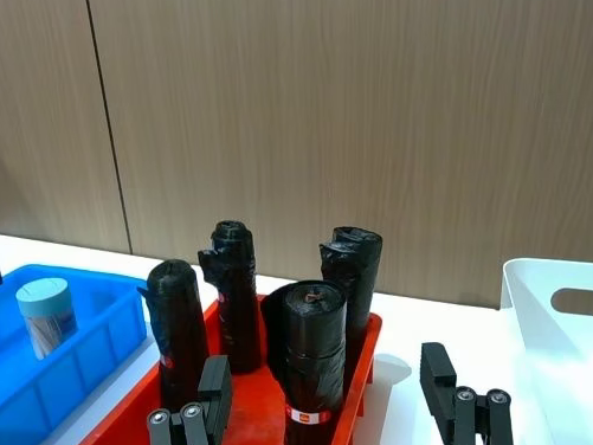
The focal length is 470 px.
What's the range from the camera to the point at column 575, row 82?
It's about 46 centimetres away.
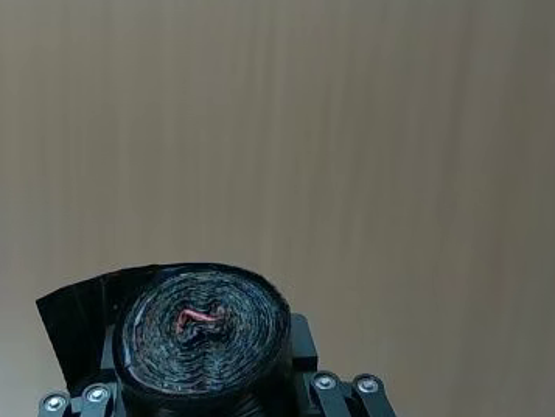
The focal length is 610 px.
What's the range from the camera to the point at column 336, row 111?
It's about 43 centimetres away.
